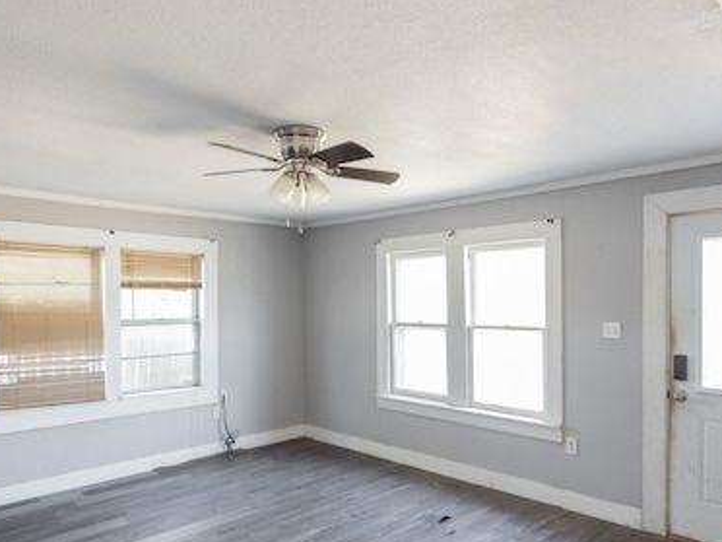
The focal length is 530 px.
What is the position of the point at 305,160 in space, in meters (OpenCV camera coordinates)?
(-0.27, -0.53, 2.70)

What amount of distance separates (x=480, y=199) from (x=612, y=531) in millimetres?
2662

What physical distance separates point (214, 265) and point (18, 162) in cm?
210

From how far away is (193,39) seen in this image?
1.89 metres

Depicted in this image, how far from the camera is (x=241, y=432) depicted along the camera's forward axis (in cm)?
545

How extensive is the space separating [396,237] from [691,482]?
121 inches

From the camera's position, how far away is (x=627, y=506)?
3459 millimetres

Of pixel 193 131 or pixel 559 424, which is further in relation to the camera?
pixel 559 424

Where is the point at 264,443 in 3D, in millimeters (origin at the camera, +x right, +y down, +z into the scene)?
(-1016, 1856, 5578)

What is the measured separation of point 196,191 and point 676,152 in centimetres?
337

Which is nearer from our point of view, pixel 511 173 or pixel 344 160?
pixel 344 160

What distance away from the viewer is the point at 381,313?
5.25 meters

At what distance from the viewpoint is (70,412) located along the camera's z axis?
4.39 metres

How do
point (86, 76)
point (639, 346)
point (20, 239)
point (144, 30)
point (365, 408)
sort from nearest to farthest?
point (144, 30) < point (86, 76) < point (639, 346) < point (20, 239) < point (365, 408)

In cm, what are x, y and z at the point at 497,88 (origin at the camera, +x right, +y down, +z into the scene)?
(58, -75, 228)

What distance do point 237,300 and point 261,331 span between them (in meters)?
0.43

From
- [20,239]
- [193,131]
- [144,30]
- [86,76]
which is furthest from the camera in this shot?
[20,239]

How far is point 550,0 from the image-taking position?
1628 mm

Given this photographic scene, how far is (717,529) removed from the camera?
3.09 meters

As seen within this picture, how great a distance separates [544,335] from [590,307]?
421 millimetres

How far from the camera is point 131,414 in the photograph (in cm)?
474

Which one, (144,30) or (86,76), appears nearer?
(144,30)

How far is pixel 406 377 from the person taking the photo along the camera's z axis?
5.15m
